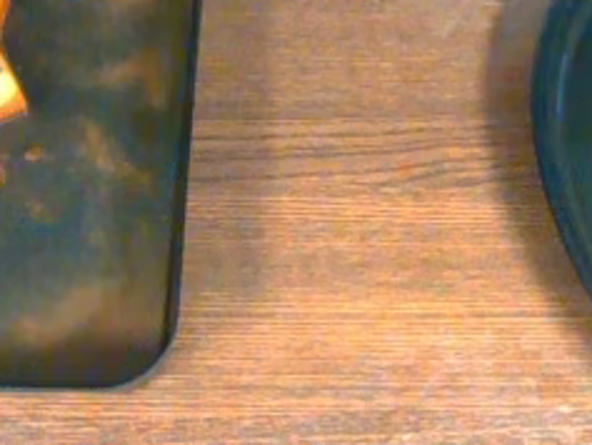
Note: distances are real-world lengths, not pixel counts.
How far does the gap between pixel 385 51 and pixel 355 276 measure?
12.0 cm

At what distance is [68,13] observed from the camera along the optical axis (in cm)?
39.6

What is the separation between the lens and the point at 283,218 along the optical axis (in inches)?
14.29

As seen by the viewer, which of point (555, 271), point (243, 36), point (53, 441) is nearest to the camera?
point (53, 441)

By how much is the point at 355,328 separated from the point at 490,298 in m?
0.061

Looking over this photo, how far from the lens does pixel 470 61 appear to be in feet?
1.317

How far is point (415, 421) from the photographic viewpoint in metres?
0.332

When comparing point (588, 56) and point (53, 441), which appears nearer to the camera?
point (53, 441)

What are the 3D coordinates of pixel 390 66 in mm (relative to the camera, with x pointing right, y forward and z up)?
(48, 398, 78)

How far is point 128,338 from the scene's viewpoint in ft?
1.107

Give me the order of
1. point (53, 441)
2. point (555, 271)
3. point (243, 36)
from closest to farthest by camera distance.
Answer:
1. point (53, 441)
2. point (555, 271)
3. point (243, 36)

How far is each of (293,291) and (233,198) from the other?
0.050 metres

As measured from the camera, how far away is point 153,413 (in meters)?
0.328

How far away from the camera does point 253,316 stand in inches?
13.59

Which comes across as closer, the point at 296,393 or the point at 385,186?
the point at 296,393

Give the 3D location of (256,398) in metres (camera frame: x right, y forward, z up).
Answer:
(-0.015, 0.333, -0.069)

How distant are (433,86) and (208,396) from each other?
0.591 feet

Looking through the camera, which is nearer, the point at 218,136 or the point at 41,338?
the point at 41,338

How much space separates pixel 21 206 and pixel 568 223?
0.234 metres

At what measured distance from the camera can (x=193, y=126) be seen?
0.378 metres

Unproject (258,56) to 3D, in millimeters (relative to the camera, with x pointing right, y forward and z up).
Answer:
(-18, 396, 82)

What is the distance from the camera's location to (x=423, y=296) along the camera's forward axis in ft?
1.155

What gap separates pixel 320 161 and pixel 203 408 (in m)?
0.120
